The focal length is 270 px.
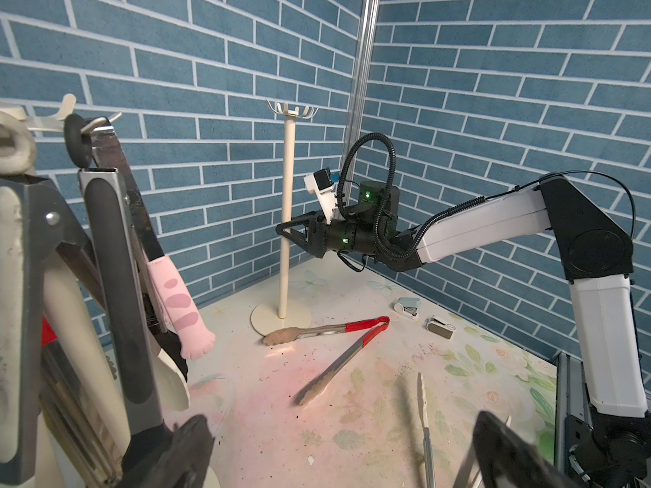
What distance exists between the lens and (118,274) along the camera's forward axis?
0.154 m

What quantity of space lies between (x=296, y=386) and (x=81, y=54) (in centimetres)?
55.6

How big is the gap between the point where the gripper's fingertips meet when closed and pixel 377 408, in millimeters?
443

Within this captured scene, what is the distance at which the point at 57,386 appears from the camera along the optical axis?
17.4 centimetres

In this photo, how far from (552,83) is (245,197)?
708mm

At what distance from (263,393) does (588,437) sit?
1.784 ft

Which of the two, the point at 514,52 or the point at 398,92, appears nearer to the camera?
the point at 514,52

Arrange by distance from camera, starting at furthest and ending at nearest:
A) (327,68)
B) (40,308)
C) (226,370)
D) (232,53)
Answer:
(327,68)
(232,53)
(226,370)
(40,308)

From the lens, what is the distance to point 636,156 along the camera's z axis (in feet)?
1.660

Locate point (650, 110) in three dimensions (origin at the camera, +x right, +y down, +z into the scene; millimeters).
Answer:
(600, -231, 484)

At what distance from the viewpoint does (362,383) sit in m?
0.507

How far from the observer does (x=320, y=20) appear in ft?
2.188

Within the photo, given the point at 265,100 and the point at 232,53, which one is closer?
the point at 232,53

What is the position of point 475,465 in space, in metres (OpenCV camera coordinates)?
(0.239, 0.329, 0.400)

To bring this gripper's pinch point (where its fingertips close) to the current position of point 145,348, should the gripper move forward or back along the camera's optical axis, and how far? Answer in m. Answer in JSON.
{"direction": "forward", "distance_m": 0.070}

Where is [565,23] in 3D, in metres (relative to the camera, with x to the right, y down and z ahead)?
(0.472, -0.403, 0.534)

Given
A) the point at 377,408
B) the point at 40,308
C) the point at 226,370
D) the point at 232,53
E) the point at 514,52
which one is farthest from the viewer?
the point at 514,52

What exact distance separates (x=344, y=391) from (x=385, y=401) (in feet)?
0.249

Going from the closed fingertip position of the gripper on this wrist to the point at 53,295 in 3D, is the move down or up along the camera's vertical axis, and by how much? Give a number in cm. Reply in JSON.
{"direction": "up", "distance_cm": 3.0}

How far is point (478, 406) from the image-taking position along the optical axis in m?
0.489

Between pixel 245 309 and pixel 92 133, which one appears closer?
pixel 92 133

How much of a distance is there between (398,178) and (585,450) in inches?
27.22

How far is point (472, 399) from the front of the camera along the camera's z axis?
502 millimetres

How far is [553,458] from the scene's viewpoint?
0.418 m

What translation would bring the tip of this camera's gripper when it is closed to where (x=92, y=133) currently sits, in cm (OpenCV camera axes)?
(-12.2, -10.8, 5.7)

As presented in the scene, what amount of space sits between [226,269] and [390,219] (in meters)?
0.441

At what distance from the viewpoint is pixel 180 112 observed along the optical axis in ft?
1.678
